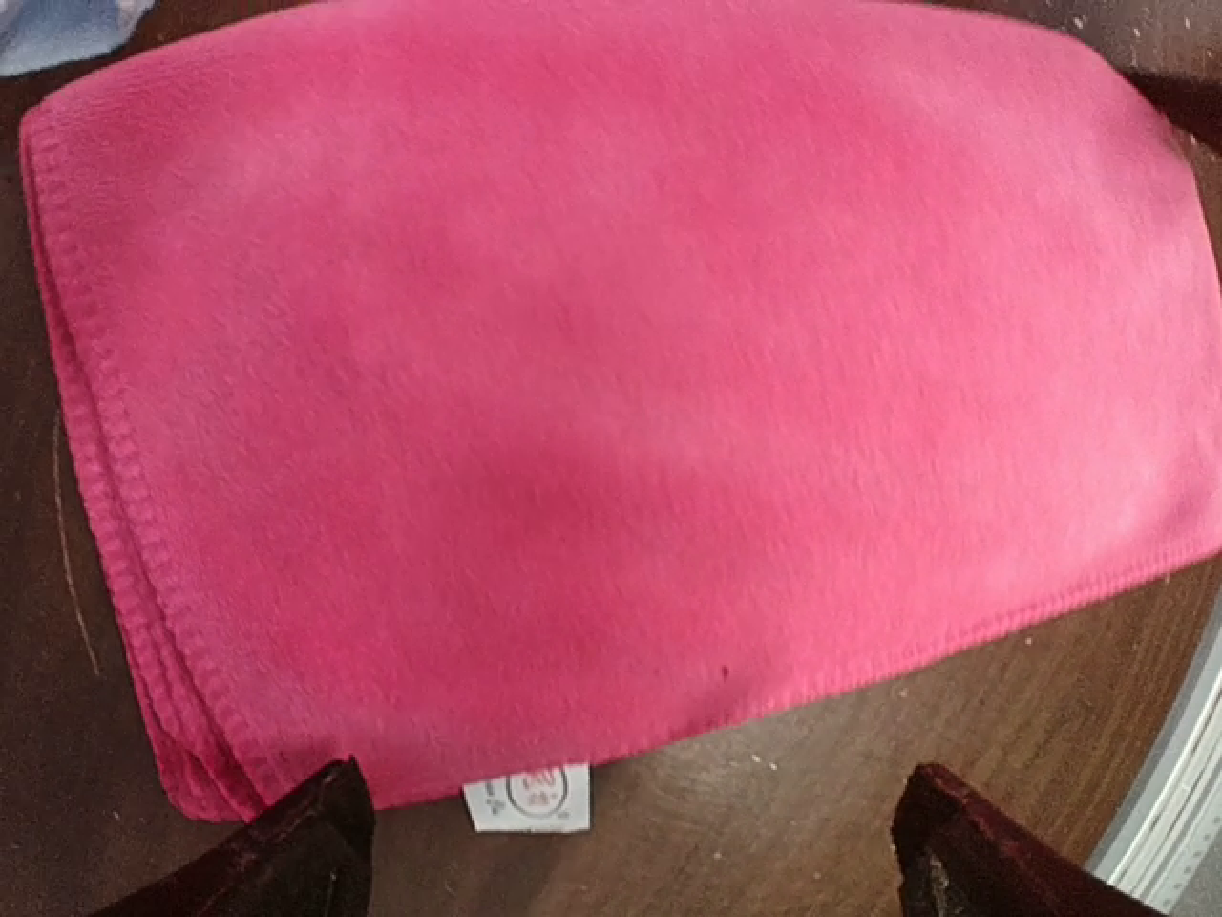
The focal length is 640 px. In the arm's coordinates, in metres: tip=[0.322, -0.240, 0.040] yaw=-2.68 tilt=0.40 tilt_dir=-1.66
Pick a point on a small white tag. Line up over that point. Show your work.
Small white tag: pixel (541, 801)
Spot straight below the gripper: (607, 744)
Gap right in the picture ≈ -0.012 m
Gap up in the picture ≈ -0.017 m
Picture right, in the arm's axes = (cos(yaw), sin(yaw)) = (cos(-2.68), sin(-2.68)) = (-0.895, -0.445)
Picture up, in the arm's axes = (-sin(yaw), cos(yaw)) = (0.445, -0.895)
Move = gap right × picture right + gap up × picture up = -0.012 × (-0.895, -0.445) + (-0.017) × (0.445, -0.895) = (0.003, 0.021) m
Goal = tip + move = (0.322, -0.240) + (0.003, 0.021) = (0.325, -0.219) m
Length of the move = √(0.003² + 0.021²) = 0.021 m
Lined up already (within 0.02 m)? 0.021 ≥ 0.02, so no
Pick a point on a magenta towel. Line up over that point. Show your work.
Magenta towel: pixel (575, 381)
Spot straight below the gripper: (607, 744)
Gap right in the picture ≈ -0.006 m
Gap up in the picture ≈ 0.068 m
Picture right, in the arm's axes = (cos(yaw), sin(yaw)) = (cos(-2.68), sin(-2.68)) = (-0.895, -0.445)
Picture up, in the arm's axes = (-sin(yaw), cos(yaw)) = (0.445, -0.895)
Move = gap right × picture right + gap up × picture up = -0.006 × (-0.895, -0.445) + 0.068 × (0.445, -0.895) = (0.036, -0.058) m
Goal = tip + move = (0.322, -0.240) + (0.036, -0.058) = (0.358, -0.298) m
Length of the move = √(0.036² + (-0.058)²) = 0.068 m
Lined up already (within 0.02 m)? 0.068 ≥ 0.02, so no
